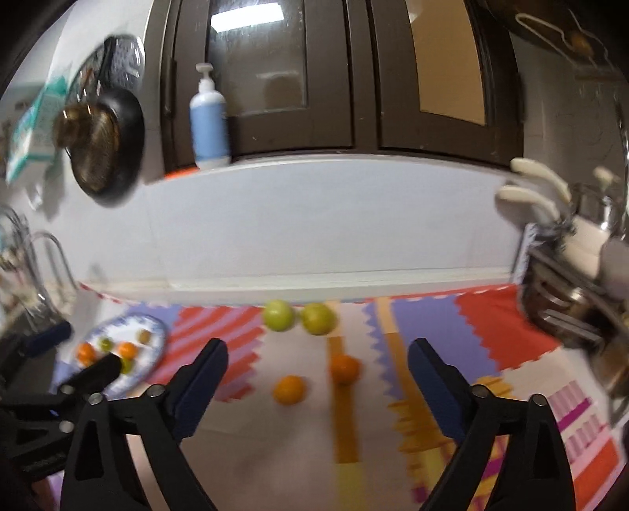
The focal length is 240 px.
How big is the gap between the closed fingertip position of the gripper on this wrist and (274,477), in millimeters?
173

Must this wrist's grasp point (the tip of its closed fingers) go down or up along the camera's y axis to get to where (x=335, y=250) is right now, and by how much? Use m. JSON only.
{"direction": "up", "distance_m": 0.069}

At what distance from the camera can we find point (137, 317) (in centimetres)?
37.6

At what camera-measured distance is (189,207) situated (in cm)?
34.9

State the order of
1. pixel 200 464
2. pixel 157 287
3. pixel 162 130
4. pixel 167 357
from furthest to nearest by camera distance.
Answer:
pixel 157 287 → pixel 162 130 → pixel 167 357 → pixel 200 464

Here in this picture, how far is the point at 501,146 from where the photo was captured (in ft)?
1.141

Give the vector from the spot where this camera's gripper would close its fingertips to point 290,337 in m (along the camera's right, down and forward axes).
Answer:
(-0.043, 0.065, 0.228)

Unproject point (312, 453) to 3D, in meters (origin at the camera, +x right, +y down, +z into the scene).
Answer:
(-0.006, 0.185, 0.195)

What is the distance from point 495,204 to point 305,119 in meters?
0.369

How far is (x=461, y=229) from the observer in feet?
1.208

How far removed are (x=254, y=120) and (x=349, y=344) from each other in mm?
395

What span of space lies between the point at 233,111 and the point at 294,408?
470 millimetres

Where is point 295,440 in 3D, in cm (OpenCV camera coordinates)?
(-2.4, 17.8, 20.8)

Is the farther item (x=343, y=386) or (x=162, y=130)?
(x=162, y=130)

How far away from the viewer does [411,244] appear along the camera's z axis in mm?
383

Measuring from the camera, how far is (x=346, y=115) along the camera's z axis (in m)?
0.346

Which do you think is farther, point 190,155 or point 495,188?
point 190,155

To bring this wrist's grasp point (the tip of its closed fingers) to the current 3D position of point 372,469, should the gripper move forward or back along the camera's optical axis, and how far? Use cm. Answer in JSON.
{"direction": "forward", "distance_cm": 4.4}

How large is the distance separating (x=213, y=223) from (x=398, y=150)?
1.106 feet

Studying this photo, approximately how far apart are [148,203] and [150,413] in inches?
16.30

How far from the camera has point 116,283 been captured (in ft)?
1.367

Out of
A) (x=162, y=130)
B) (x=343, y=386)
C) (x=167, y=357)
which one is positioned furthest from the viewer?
(x=162, y=130)

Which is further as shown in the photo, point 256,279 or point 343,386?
point 256,279

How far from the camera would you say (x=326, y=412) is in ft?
0.788

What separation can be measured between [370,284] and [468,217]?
214 millimetres

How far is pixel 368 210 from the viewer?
1.170ft

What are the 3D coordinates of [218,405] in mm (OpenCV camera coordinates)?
(-122, 164, 245)
